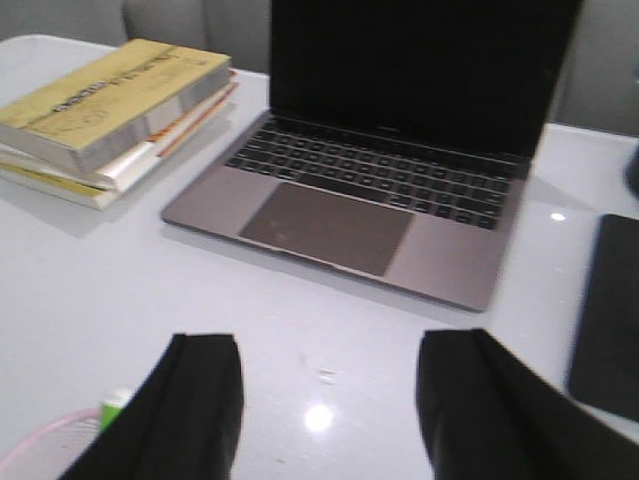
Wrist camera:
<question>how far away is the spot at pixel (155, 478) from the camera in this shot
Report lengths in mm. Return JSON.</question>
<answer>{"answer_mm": 75}</answer>
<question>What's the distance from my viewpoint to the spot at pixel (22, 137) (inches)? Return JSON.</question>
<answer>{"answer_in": 21.1}</answer>
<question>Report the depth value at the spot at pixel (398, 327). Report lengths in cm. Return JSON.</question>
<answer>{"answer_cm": 43.1}</answer>
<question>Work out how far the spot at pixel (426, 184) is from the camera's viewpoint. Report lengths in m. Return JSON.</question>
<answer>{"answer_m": 0.544}</answer>
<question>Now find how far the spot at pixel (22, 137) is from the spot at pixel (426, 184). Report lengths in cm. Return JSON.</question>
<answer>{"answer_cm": 38.5}</answer>
